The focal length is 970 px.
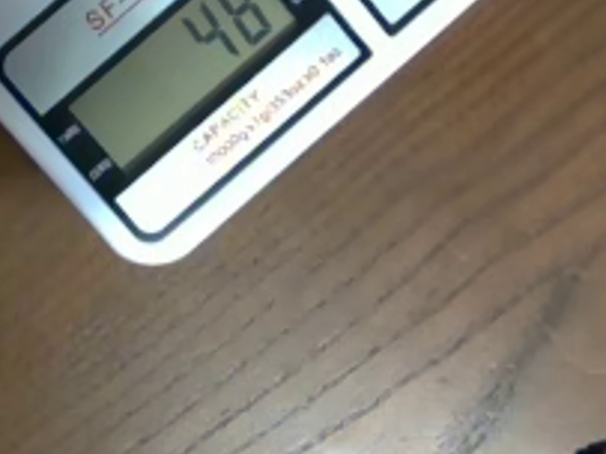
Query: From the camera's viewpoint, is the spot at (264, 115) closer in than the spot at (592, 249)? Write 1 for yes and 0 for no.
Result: 1
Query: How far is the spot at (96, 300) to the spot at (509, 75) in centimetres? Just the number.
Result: 11.5
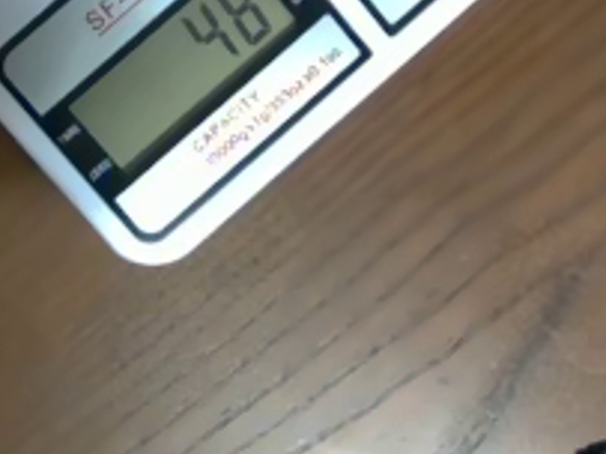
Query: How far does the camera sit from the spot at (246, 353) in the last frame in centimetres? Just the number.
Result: 23.9
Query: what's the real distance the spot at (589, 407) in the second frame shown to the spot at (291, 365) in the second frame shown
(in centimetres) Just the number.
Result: 7.5
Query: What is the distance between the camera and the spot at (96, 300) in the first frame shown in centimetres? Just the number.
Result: 23.0
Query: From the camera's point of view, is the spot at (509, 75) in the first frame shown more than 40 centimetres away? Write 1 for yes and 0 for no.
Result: 0
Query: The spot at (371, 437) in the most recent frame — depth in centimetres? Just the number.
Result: 24.6
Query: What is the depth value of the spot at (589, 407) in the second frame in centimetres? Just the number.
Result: 25.8
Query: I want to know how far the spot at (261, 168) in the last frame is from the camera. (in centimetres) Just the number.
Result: 22.2
